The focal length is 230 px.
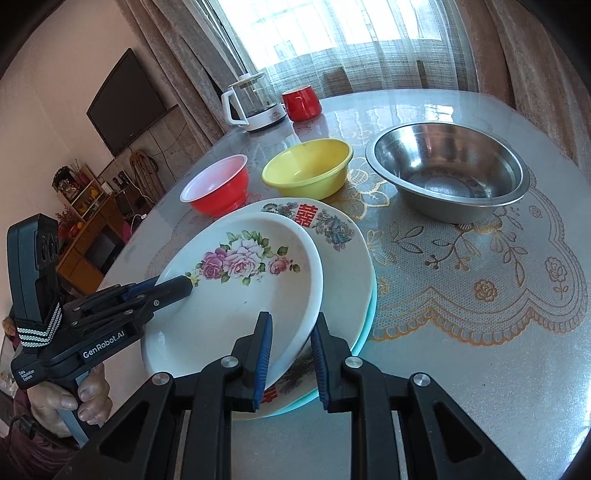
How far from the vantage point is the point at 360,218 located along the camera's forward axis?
222 millimetres

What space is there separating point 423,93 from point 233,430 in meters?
0.811

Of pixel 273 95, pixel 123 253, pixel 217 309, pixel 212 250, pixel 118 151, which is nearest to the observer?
pixel 217 309

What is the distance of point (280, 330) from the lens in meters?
0.134

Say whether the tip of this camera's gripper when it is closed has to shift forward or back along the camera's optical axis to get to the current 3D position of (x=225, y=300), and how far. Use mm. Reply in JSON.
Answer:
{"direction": "forward", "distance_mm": 44}

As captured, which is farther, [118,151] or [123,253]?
[118,151]

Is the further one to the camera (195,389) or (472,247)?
(472,247)

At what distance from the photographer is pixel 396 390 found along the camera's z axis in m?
0.063

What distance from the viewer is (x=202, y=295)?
0.597ft

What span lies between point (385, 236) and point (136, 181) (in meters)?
2.245

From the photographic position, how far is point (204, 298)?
0.589 feet

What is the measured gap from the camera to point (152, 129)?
4.146 feet

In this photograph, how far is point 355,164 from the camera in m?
0.291

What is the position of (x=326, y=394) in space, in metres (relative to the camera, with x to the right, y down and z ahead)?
(0.012, 0.046, 0.066)

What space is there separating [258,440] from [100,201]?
120.30 inches

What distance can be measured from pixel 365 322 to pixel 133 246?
1.622 ft

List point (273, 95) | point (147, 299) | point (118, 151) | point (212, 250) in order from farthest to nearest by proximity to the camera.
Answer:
point (118, 151) > point (273, 95) > point (212, 250) > point (147, 299)

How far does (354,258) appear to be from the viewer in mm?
147

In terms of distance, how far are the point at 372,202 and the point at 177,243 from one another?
289 mm

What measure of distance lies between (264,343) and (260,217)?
11.1cm

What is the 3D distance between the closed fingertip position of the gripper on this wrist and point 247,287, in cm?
5.7

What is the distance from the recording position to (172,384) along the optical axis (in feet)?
0.205

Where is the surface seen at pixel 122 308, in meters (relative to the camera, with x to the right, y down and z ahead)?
(-0.120, 0.036, 0.127)

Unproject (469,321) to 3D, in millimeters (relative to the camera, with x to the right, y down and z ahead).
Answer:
(128, 45, 120)

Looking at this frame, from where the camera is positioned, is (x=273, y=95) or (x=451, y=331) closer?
(x=451, y=331)

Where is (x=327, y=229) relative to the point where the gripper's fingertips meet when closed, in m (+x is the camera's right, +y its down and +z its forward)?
(0.028, -0.059, 0.049)

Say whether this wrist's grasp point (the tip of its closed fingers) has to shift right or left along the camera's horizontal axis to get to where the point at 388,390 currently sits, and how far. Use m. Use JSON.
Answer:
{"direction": "right", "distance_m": 0.033}
